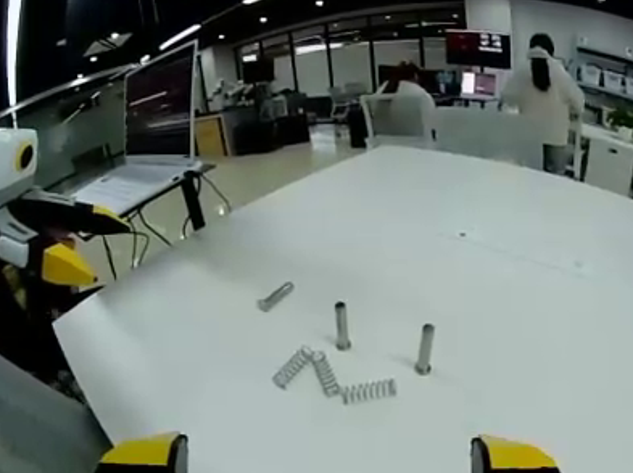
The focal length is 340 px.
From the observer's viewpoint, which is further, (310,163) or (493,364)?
(310,163)

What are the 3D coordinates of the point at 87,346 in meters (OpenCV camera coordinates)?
(-0.337, 0.146, 0.397)

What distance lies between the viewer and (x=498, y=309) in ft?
1.246

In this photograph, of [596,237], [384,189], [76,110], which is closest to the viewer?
[596,237]

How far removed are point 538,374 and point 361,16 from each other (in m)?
6.410

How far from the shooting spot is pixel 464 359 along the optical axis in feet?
1.040

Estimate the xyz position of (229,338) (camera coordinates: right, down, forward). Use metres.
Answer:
(-0.106, 0.122, 0.390)

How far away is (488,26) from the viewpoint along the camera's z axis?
437.2 centimetres

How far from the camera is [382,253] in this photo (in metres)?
0.532

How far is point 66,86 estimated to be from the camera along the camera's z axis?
4.372 metres

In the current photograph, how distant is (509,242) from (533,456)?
0.535m

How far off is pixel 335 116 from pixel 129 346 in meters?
5.447

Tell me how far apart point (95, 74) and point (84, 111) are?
0.705 meters

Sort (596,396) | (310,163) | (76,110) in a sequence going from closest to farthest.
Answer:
(596,396), (310,163), (76,110)

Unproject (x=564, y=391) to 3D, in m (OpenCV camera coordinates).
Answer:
(0.254, 0.146, 0.251)

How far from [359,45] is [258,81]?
1.869 metres

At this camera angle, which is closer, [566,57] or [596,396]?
[596,396]

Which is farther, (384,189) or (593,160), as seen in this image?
(593,160)

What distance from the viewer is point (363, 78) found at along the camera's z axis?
5.496m

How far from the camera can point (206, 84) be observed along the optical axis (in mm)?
5505

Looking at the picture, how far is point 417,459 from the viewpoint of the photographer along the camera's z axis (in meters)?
0.225

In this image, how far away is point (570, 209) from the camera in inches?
25.41

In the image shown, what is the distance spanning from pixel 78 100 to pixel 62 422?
6.432 meters
